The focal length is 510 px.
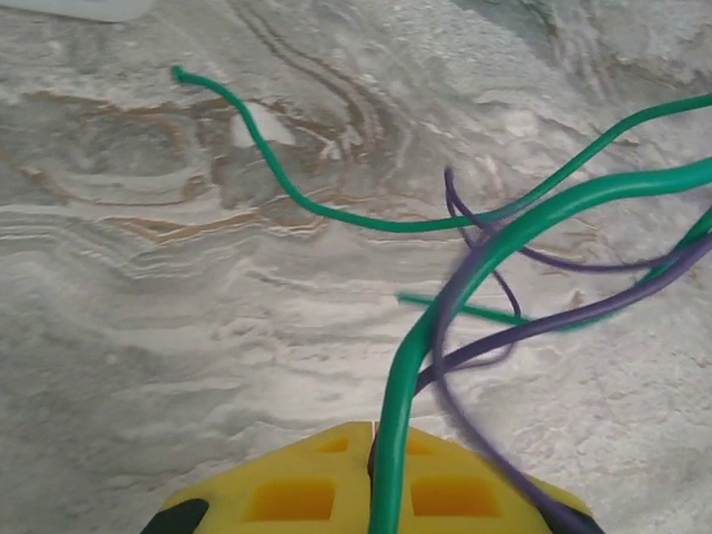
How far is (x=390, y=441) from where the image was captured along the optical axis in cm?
6.2

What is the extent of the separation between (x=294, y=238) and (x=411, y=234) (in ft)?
0.154

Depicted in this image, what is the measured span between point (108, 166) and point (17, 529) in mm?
95

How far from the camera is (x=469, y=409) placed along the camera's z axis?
17.7cm

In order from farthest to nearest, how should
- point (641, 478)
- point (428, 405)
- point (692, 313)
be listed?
point (692, 313)
point (641, 478)
point (428, 405)

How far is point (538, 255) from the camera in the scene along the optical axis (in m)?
0.217

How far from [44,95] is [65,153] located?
0.063 feet

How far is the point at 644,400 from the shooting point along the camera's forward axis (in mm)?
218

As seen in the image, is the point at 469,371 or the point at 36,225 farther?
the point at 469,371

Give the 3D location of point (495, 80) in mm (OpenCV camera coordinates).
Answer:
(68, -91, 243)

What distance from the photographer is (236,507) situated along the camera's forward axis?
0.063 m

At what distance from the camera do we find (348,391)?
159mm

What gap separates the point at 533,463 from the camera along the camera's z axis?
0.596 ft

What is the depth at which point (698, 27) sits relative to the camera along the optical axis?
1.235ft

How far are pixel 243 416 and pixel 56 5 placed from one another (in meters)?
0.129

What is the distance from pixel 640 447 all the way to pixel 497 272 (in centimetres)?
9.6

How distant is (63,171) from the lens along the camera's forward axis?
14.2cm

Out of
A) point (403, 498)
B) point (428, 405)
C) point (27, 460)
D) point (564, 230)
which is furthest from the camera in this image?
point (564, 230)

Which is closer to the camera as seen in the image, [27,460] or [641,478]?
[27,460]

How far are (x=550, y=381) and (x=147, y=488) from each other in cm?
14.7

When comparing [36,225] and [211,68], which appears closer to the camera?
[36,225]

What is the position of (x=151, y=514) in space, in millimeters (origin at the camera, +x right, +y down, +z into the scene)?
(-51, 61, 126)

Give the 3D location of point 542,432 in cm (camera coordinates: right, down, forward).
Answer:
(7.0, 6.2, 18.8)
